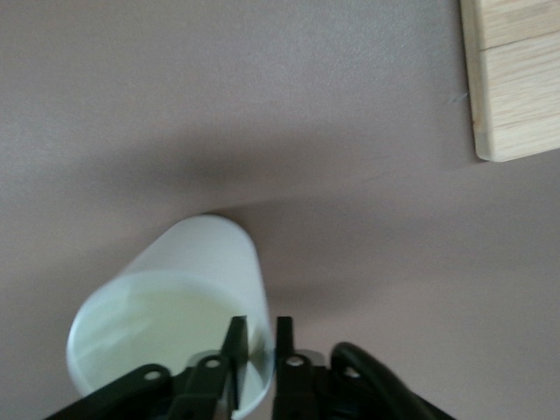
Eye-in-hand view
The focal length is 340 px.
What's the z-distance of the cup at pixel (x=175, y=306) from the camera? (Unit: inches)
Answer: 6.6
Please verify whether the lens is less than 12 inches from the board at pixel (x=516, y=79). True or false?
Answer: true
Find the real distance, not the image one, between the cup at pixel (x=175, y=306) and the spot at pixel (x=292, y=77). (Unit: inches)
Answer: 5.1
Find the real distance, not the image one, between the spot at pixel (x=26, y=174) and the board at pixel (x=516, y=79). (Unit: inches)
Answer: 10.2
